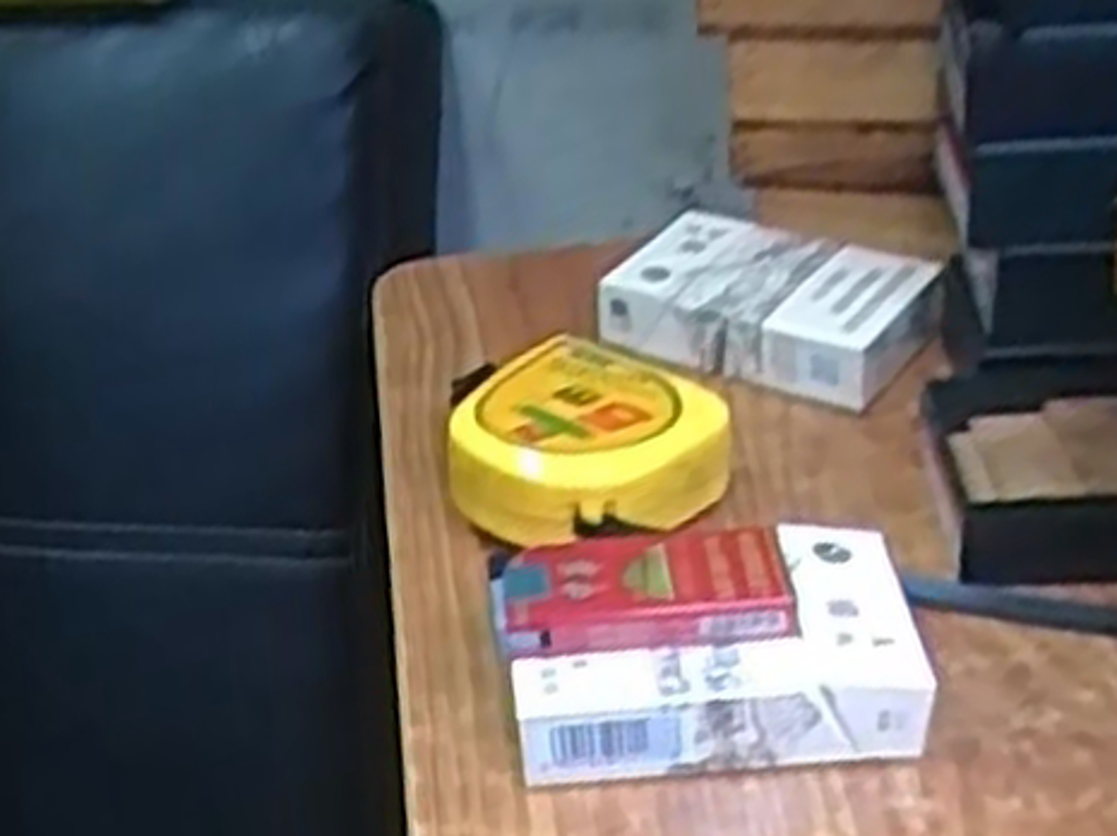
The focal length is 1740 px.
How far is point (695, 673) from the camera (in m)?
0.38
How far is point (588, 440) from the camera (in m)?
0.46
